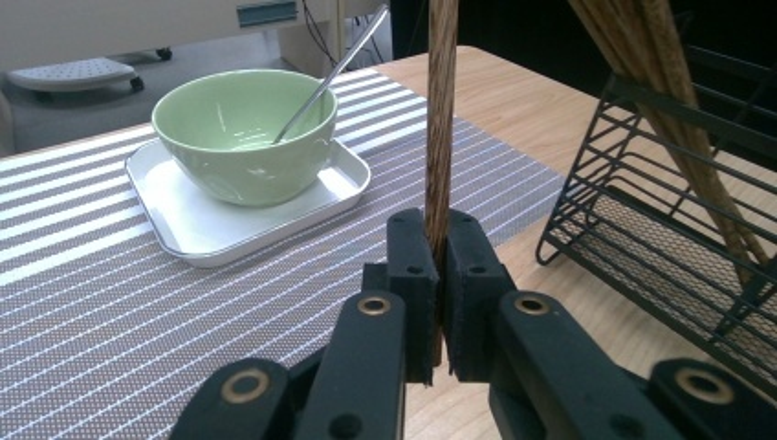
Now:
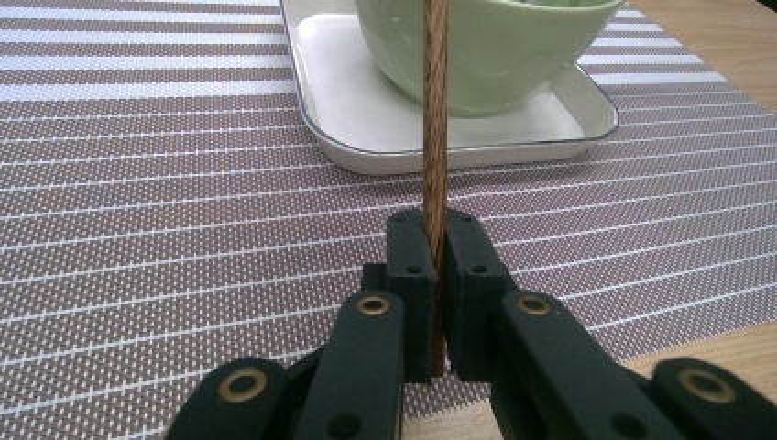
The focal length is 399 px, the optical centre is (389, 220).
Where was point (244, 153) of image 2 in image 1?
[129, 282]
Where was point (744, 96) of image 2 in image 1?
[468, 122]
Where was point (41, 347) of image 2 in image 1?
out of view
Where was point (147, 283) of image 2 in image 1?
[84, 387]
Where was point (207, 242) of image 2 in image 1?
[119, 347]
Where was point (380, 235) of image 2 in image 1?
[235, 300]
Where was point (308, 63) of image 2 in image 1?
[157, 203]
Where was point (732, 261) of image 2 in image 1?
hidden
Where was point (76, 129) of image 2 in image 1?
out of view
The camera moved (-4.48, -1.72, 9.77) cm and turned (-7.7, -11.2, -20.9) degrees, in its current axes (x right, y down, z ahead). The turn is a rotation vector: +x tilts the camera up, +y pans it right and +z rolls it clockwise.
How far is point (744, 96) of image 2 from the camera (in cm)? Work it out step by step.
Match in image 1: (468, 122)
Lens distortion: small
Corrected for the turn = (468, 122) rotated by (7.7, 11.2, 20.9) degrees = (601, 109)
Shift in x = 601 - 744 = -143 px
Pixels from centre = 601 - 389 = 212 px
Depth = (focal length * move right - pixels from centre * move ahead) / shift = (399 * (-4.48) - 212 * 9.77) / (-143) = (-1787.52 - 2071.24) / (-143) = -3858.76 / (-143) = 27.0 cm
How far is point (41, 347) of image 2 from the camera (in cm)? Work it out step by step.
Match in image 1: out of view, so can't triangulate
Depth by eye ≈ 10.9 cm
